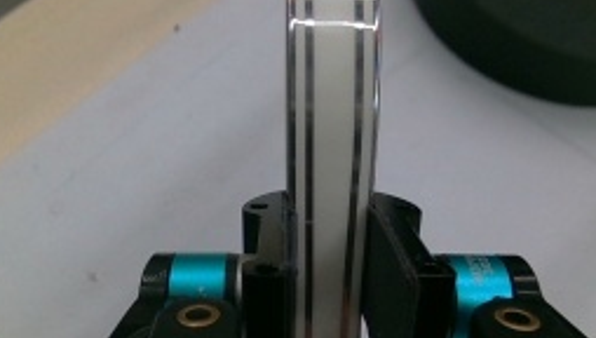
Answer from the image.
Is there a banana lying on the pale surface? No, there is no banana in view.
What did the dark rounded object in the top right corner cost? The photo can't show that.
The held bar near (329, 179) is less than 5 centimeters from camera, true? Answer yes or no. no
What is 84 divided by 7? It's 12.
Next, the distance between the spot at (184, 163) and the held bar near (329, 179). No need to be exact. about 13 centimeters
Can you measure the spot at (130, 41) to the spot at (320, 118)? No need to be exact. about 20 centimeters
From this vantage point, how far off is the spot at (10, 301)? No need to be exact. about 18 centimeters
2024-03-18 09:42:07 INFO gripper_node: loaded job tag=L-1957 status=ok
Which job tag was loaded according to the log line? L-1957
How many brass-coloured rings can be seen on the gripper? There are two brass-coloured rings.
